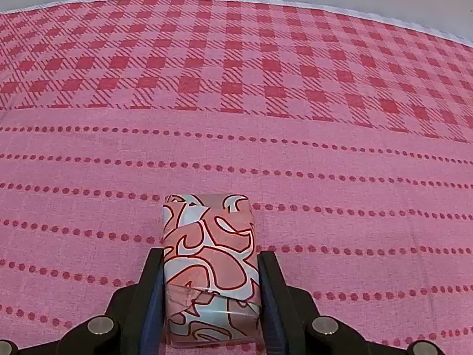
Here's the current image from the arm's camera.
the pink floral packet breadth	1 inch.
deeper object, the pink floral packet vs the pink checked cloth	The pink checked cloth.
